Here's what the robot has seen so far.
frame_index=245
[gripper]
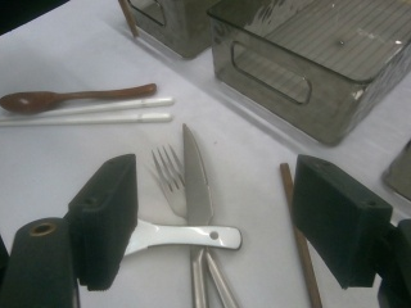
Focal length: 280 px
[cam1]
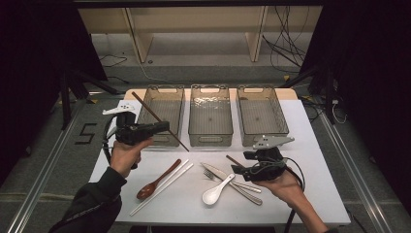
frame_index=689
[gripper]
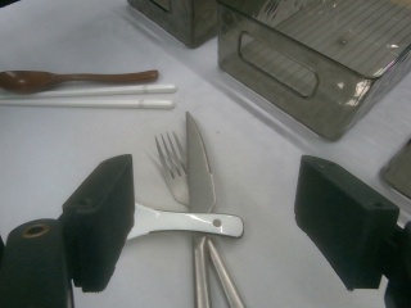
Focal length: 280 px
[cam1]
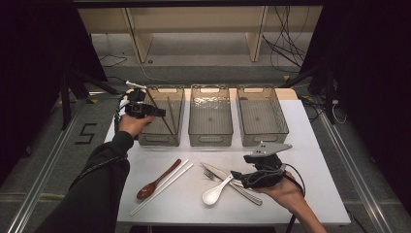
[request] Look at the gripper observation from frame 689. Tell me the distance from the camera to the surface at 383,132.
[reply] 0.26 m
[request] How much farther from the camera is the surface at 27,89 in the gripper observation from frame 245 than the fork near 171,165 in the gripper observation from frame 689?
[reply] 0.09 m
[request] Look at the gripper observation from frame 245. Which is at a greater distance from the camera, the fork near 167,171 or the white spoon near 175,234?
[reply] the fork
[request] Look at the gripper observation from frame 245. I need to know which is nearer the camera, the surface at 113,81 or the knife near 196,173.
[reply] the knife near 196,173
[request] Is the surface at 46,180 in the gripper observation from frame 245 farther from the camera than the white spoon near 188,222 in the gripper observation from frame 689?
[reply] yes
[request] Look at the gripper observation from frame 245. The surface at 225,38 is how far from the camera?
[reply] 0.25 m
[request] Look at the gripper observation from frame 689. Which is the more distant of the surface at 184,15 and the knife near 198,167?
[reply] the surface at 184,15
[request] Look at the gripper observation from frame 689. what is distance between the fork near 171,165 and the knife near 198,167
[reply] 0.03 m
